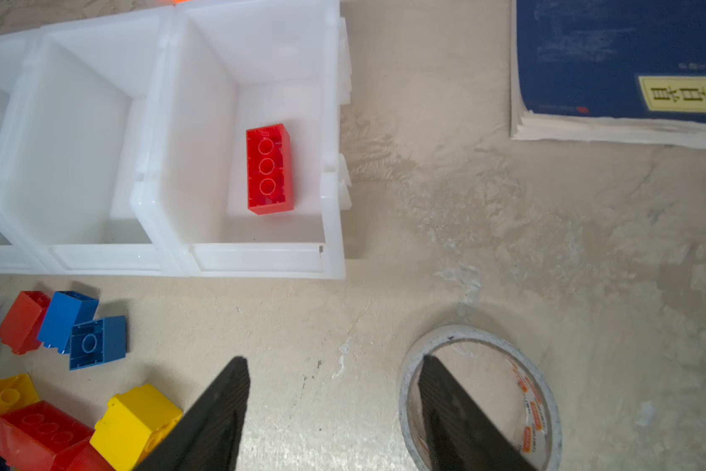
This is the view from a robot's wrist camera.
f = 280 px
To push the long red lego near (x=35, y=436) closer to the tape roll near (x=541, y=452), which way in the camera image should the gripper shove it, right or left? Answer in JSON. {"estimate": "right"}
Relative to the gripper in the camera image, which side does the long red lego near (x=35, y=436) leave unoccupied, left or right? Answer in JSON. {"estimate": "right"}
